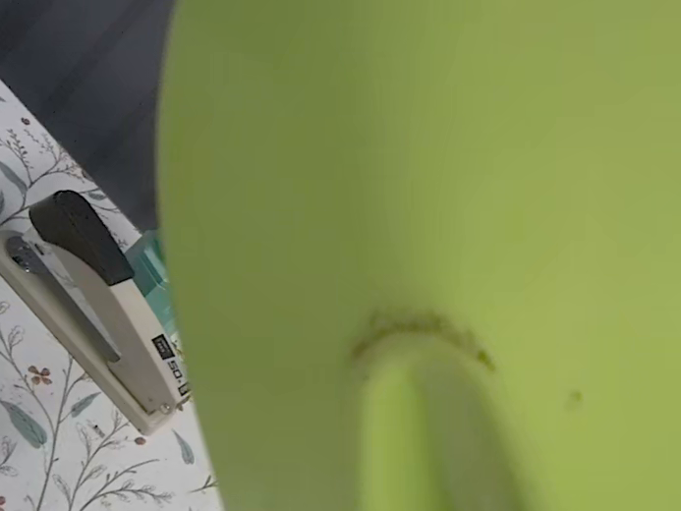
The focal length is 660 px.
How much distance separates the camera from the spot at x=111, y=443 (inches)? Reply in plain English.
The distance between the lens and the spot at x=111, y=443 is 17.5 inches.

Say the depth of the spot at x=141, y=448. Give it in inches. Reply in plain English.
Seen from the camera, the spot at x=141, y=448 lies at a depth of 17.9 inches.

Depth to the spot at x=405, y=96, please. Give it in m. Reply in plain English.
The camera sees the spot at x=405, y=96 at a depth of 0.060 metres.

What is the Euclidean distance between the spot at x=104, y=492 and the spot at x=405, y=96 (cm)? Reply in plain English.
Straight-line distance, the spot at x=104, y=492 to the spot at x=405, y=96: 40.7 centimetres.

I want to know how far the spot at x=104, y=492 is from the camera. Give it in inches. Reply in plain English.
Measured from the camera, the spot at x=104, y=492 is 16.3 inches away.

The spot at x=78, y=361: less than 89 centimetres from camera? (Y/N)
Y

